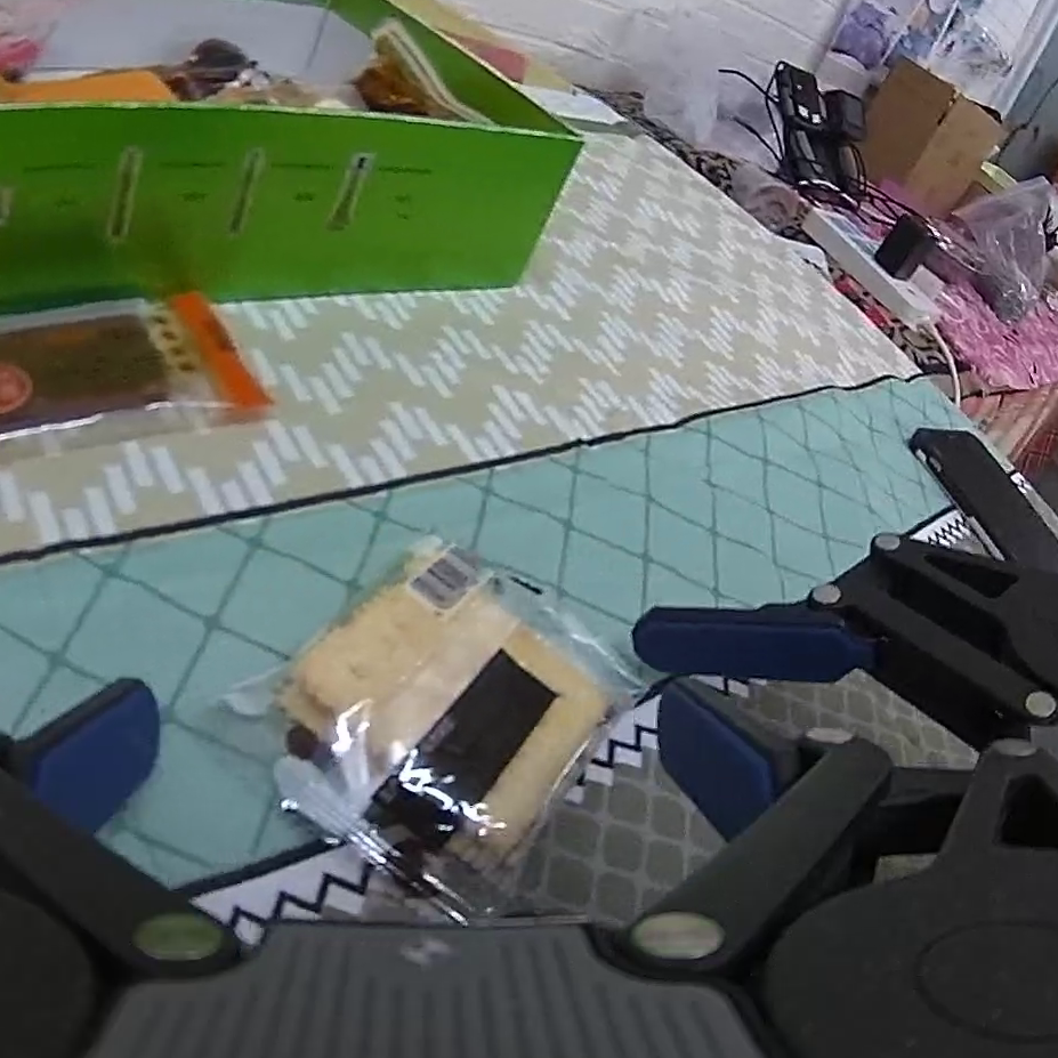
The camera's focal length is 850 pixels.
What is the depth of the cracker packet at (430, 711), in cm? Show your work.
Physical size ≈ 6.1 cm
Edge pixels: (317, 636), (561, 799)
Size in pixels = √((561 − 317)² + (799 − 636)²) = 293 px
Depth = focal length × physical size ÷ size in pixels = 850 × 6.1 ÷ 293 = 17.7 cm
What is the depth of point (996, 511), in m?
0.355
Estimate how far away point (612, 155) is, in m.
0.526
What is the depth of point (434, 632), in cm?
18.0
